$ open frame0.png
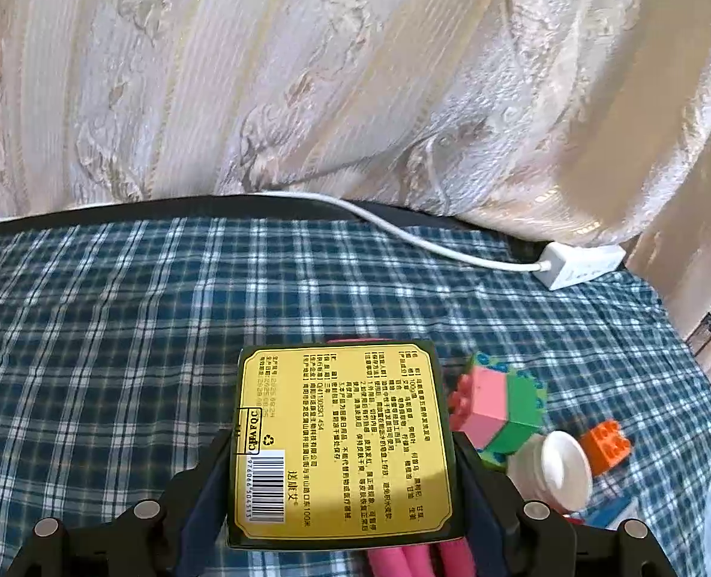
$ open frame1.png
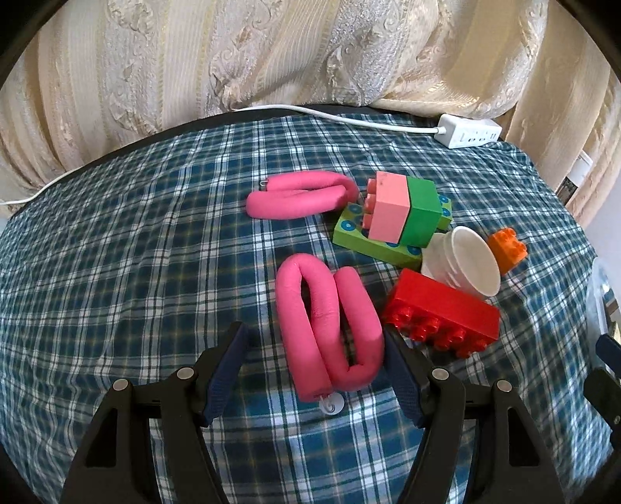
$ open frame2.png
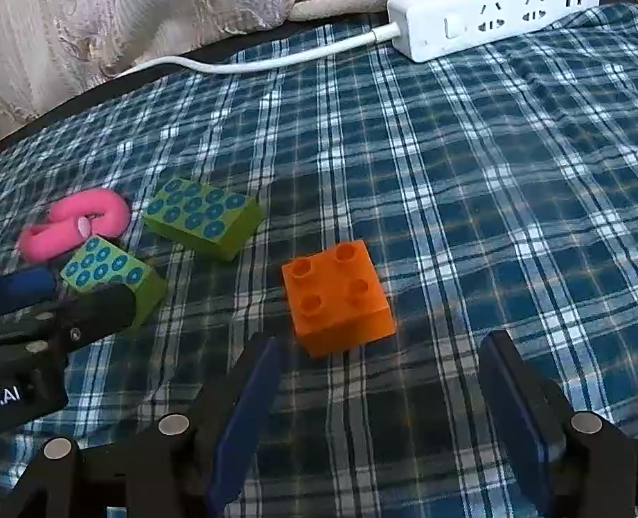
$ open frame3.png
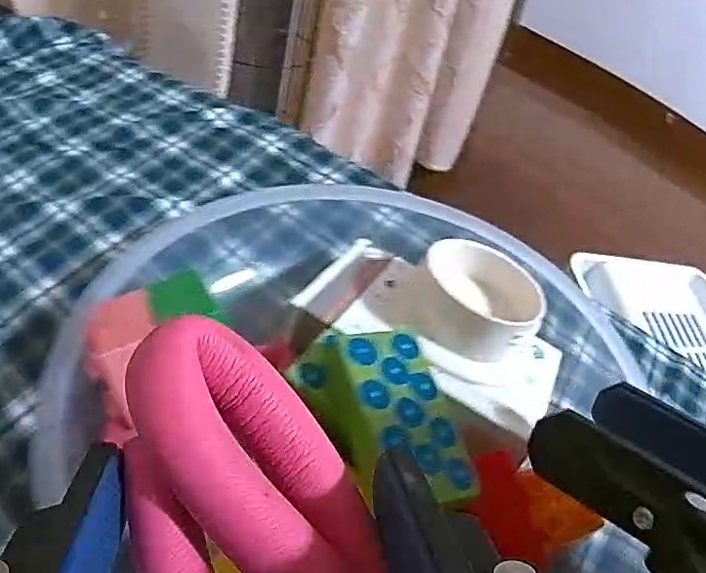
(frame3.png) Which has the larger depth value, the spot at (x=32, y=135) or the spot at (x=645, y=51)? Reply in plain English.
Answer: Given the spot at (x=32, y=135) and the spot at (x=645, y=51), the farther one from the lens is the spot at (x=645, y=51).
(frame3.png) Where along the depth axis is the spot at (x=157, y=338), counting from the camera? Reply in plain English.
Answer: The camera is separated from the spot at (x=157, y=338) by 4.3 inches.
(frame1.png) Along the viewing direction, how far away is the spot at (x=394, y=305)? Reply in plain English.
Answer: The distance between the lens and the spot at (x=394, y=305) is 4.2 inches.
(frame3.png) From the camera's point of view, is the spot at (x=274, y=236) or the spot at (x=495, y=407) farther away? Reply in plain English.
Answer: Measured from the camera, the farther of the spot at (x=495, y=407) and the spot at (x=274, y=236) is the spot at (x=274, y=236).
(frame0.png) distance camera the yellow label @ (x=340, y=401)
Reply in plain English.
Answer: Looking through the camera, the yellow label @ (x=340, y=401) is about 4.1 inches away.
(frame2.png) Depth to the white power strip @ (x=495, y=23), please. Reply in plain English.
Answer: The estimated depth of the white power strip @ (x=495, y=23) from the camera is 9.8 inches.
